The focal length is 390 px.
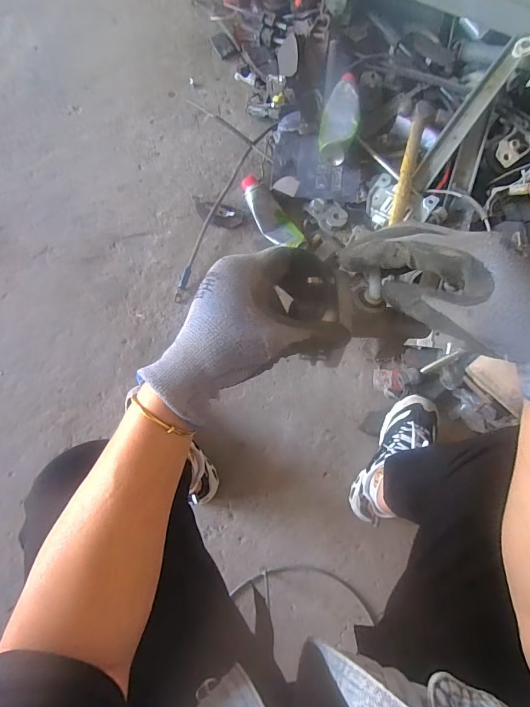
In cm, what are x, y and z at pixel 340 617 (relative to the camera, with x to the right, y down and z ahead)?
(14.8, 52.0, 76.3)

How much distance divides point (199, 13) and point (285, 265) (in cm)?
99.0

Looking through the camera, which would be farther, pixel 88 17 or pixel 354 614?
pixel 88 17

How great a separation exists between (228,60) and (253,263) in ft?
2.937

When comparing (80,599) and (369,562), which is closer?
(80,599)

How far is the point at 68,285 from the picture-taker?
828mm

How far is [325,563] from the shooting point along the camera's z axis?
30.53 inches

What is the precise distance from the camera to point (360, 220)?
82.7 cm

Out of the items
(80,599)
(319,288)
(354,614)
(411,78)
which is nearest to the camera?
(80,599)

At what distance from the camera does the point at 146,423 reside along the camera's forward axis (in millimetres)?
248

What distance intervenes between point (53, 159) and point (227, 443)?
737 millimetres

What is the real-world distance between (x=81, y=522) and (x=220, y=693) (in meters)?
0.154

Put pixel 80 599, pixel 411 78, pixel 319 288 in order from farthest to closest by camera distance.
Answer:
pixel 411 78 → pixel 319 288 → pixel 80 599

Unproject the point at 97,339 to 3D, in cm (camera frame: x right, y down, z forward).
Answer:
(-35.6, -2.9, 82.4)

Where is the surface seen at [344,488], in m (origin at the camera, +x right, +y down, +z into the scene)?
(0.165, 0.279, 0.802)

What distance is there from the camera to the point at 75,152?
86.7cm

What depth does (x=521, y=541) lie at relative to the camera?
28.9cm

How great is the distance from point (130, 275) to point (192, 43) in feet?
1.875

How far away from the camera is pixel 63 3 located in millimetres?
907

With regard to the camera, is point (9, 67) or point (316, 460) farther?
point (9, 67)

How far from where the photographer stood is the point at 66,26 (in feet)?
2.979

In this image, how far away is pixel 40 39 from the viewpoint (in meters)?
0.906

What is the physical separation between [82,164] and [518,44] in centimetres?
92.1
